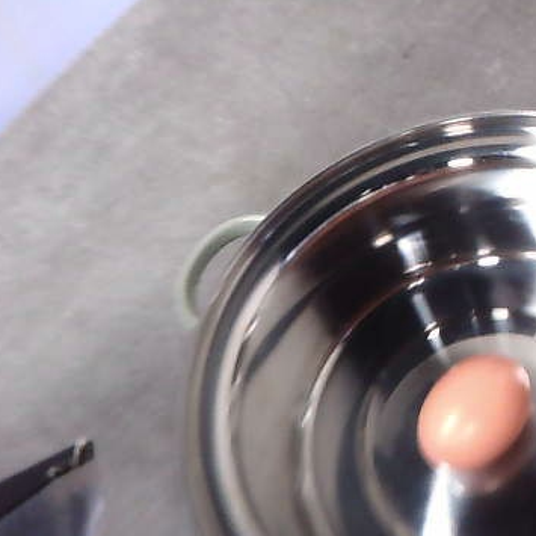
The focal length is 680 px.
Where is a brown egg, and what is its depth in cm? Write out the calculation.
Location: (477, 409)
Edges: (447, 463), (506, 358)
Size in pixels = sqrt((506 - 447)^2 + (463 - 358)^2) = 120 px
Real size ≈ 5.5 cm
Depth = focal length * real size / size in pixels = 680 * 5.5 / 120 = 31.2 cm
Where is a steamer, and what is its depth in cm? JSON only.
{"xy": [299, 240], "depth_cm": 31.9}
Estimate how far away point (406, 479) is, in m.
0.348
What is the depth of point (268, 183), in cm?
53.4
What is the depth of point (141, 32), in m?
0.697
